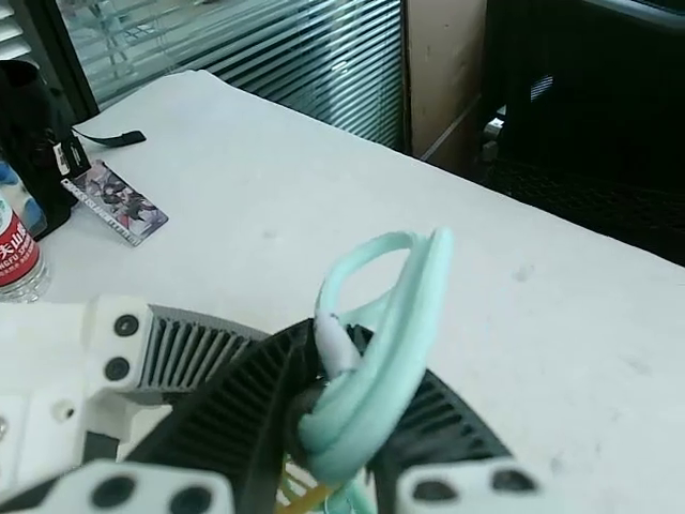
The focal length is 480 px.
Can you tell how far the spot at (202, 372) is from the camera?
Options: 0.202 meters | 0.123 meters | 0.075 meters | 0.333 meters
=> 0.123 meters
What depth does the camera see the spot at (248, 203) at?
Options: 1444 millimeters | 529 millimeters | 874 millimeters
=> 529 millimeters
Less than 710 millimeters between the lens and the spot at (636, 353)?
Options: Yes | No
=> Yes
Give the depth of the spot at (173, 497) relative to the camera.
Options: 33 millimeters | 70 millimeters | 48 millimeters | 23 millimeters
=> 70 millimeters
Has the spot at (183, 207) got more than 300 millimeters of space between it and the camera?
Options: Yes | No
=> Yes
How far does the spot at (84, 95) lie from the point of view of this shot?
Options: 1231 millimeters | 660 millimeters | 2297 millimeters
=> 660 millimeters
